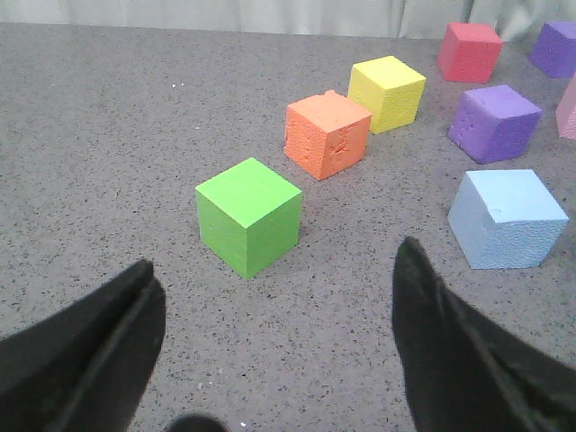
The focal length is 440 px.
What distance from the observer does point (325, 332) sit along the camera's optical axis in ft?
1.07

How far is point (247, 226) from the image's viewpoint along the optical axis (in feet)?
1.04

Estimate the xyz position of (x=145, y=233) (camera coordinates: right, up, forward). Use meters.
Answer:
(-0.126, -0.033, 0.388)

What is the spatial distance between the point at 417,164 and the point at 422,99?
14.4 centimetres

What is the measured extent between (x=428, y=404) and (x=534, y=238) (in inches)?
12.11

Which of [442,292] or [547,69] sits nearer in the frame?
[442,292]

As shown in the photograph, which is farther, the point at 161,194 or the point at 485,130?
the point at 485,130

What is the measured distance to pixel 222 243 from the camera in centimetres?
35.3

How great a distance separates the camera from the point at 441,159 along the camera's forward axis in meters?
0.49

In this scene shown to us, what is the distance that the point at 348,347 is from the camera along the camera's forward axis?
1.041 feet

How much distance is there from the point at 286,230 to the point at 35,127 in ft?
1.08

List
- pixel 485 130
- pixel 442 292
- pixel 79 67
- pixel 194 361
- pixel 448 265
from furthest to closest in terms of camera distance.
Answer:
pixel 79 67
pixel 485 130
pixel 448 265
pixel 194 361
pixel 442 292

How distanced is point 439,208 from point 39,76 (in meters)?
0.52

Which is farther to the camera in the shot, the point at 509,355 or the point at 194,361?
the point at 194,361

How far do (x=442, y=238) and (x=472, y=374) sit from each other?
0.34 metres

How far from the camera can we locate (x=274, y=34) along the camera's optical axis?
0.72 meters

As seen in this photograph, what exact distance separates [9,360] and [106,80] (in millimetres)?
579

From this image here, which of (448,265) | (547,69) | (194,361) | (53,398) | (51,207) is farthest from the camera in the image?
(547,69)

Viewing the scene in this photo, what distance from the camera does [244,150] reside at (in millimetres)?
485

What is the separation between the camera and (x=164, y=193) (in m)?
0.43

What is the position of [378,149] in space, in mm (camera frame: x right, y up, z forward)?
(101, 52, 498)

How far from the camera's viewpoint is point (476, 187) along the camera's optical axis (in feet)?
1.20

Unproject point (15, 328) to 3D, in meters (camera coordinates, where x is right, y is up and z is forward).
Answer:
(-0.194, -0.094, 0.317)
